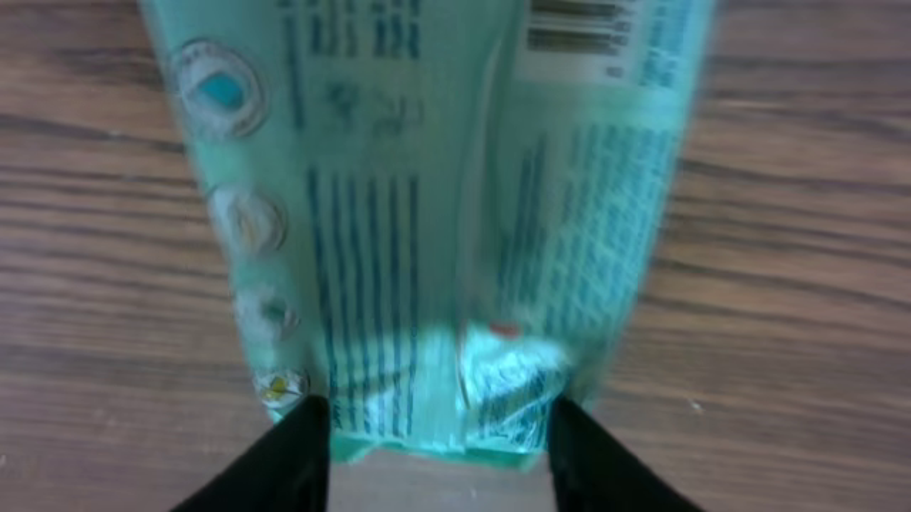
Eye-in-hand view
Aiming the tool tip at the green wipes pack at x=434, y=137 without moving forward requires 0.1 inches to the left and 2.2 inches up.
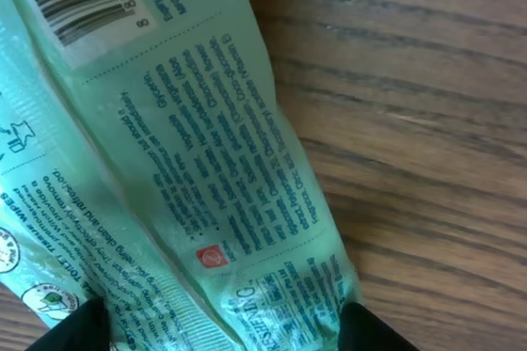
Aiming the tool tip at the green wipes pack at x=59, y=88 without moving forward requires 1.2 inches to the left and 2.2 inches up.
